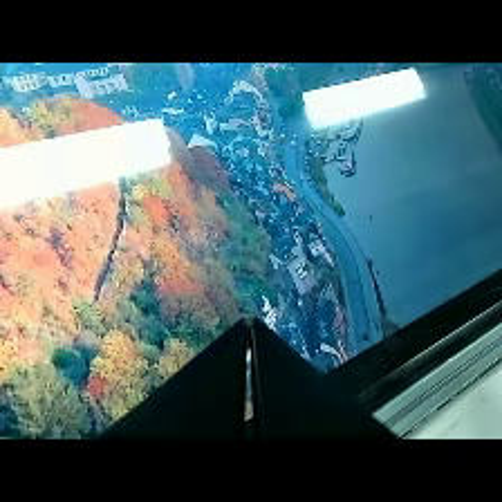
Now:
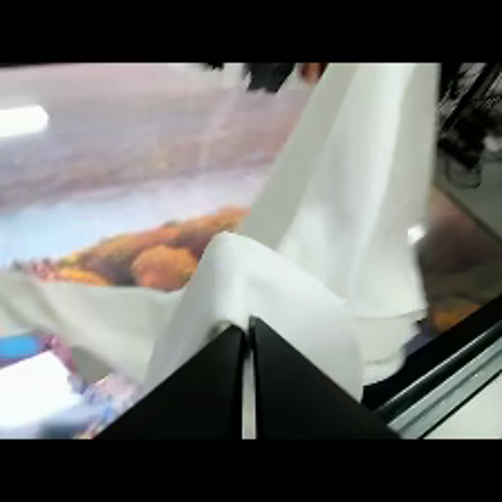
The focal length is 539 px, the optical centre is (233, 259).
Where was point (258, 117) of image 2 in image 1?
out of view
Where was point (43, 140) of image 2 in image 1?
out of view
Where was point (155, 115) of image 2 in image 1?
out of view
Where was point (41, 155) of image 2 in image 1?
out of view
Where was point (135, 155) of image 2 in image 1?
out of view
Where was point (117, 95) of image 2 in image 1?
out of view
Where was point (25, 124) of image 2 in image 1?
out of view
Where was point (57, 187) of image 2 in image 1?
out of view
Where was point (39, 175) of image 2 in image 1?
out of view
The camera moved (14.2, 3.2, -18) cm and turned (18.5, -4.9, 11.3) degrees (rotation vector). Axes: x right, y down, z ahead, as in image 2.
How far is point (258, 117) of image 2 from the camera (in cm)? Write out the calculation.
Same point in image 1: out of view, so can't triangulate
Depth by eye ≈ 104.0 cm
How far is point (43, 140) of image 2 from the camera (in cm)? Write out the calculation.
Same point in image 1: out of view, so can't triangulate
Depth by eye ≈ 83.0 cm
